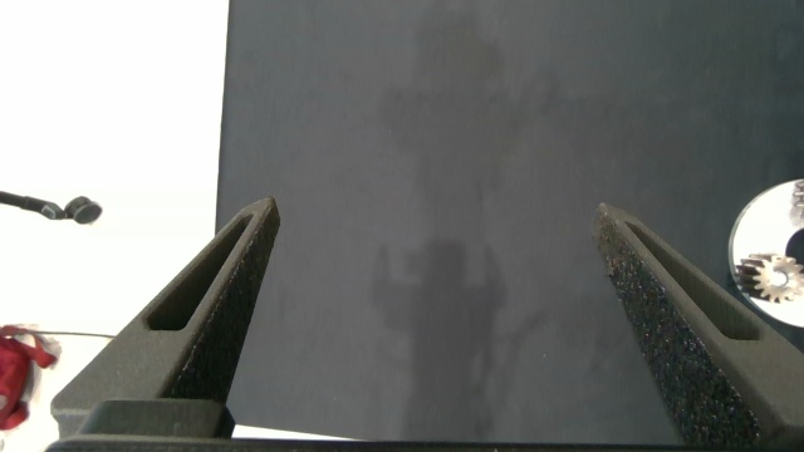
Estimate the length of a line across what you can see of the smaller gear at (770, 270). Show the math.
Actual size ≈ 4.3 cm
Edge pixels: (770, 254), (770, 300)
Apparent size = 300 − 254 = 46 px
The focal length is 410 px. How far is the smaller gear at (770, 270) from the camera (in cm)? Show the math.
Depth = focal length × actual size / apparent size = 410 × 4.3 / 46 = 38.3 cm
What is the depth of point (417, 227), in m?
0.432
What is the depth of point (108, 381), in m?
0.066
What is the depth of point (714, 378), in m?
0.074
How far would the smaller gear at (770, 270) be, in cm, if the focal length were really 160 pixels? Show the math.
Depth = focal length × actual size / apparent size = 160 × 4.3 / 46 = 15.0 cm
